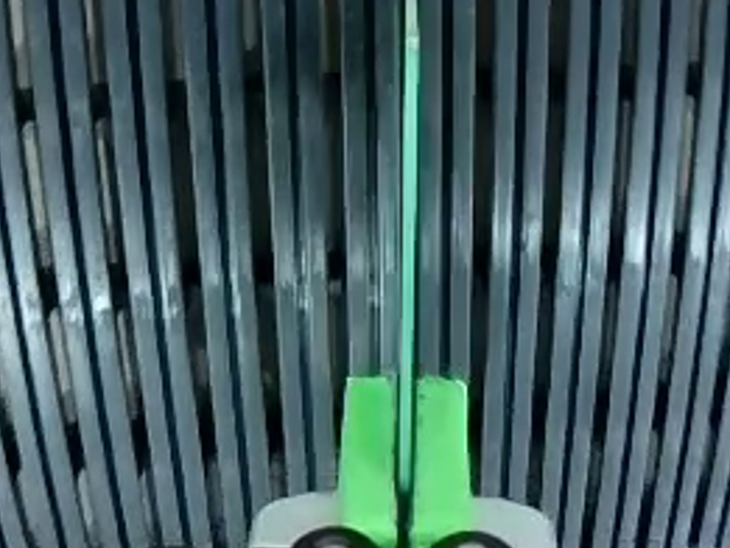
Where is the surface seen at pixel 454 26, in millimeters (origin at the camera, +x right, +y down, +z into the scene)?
(18, -51, 200)

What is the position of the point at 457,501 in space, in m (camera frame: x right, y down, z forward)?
(0.012, 0.031, 0.131)

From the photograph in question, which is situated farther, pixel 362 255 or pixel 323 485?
pixel 323 485

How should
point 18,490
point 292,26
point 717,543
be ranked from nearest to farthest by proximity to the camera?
point 292,26 < point 18,490 < point 717,543

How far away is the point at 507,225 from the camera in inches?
8.59

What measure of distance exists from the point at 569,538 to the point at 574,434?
0.108ft

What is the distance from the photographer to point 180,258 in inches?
8.52

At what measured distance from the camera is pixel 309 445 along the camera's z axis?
238mm

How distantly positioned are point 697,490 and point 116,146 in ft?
0.574

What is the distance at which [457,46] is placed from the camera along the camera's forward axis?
7.94 inches

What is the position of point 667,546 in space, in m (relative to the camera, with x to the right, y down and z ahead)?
(0.083, 0.077, 0.263)

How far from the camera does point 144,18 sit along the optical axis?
0.193m

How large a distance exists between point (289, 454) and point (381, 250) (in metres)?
0.056

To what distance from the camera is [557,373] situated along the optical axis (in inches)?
9.24

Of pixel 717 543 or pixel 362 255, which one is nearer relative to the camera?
pixel 362 255

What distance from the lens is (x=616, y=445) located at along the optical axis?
24.6cm

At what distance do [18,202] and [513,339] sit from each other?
11.6cm

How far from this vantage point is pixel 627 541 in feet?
0.852

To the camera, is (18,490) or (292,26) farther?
(18,490)

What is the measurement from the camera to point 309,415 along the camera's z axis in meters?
0.235

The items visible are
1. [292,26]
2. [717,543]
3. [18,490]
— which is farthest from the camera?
[717,543]

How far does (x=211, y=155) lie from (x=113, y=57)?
0.029 metres

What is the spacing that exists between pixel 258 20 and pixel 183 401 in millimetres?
89
